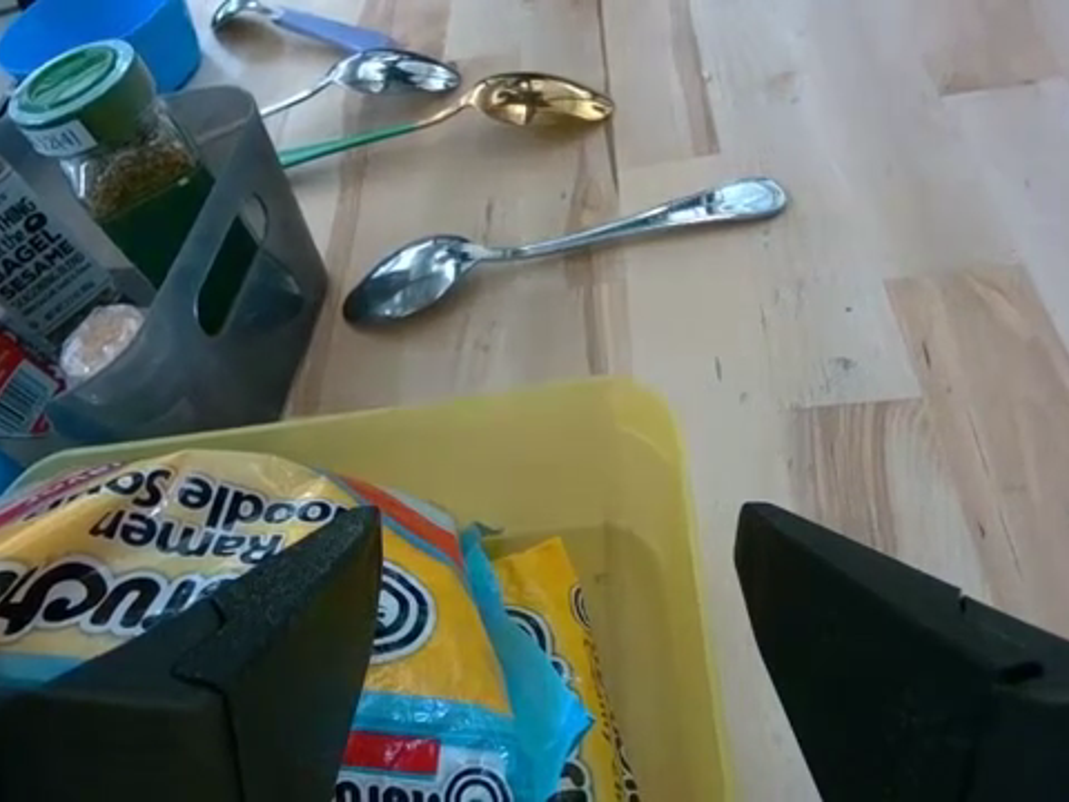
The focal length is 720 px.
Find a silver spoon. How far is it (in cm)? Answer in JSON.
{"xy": [408, 281], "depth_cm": 29.1}
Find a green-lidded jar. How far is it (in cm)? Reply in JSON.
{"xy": [92, 114], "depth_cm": 22.0}
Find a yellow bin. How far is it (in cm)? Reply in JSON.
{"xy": [551, 460], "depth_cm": 19.6}
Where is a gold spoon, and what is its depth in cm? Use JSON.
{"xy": [522, 99], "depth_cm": 33.2}
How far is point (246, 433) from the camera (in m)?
0.189
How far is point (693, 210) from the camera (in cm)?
28.2
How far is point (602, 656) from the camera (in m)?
0.201
